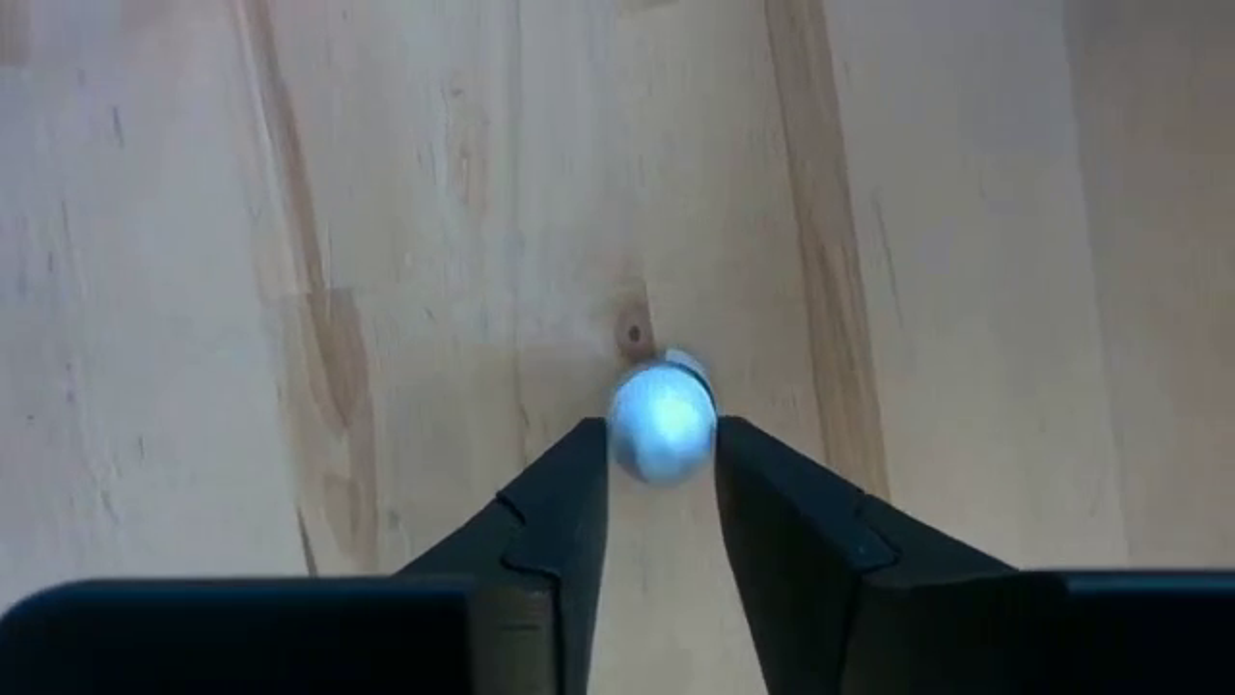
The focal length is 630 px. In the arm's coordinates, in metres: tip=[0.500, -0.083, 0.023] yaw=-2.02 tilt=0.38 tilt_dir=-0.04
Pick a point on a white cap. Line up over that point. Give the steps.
White cap: pixel (660, 419)
Where the gripper would land: (675, 452)
Offset right in the picture ≈ -0.003 m
Offset up in the picture ≈ 0.006 m
Picture right, in the arm's axes = (cos(yaw), sin(yaw)) = (cos(-2.02), sin(-2.02)) = (-0.434, -0.901)
Picture up, in the arm's axes = (-sin(yaw), cos(yaw)) = (0.901, -0.434)
Move = offset right × picture right + offset up × picture up = -0.003 × (-0.434, -0.901) + 0.006 × (0.901, -0.434) = (0.007, 0.000) m
Goal = tip + move = (0.500, -0.083) + (0.007, 0.000) = (0.507, -0.083) m
Length of the move = √(0.007² + 0.000²) = 0.007 m
Already lined up (within 0.02 m)? 0.007 < 0.02, so yes
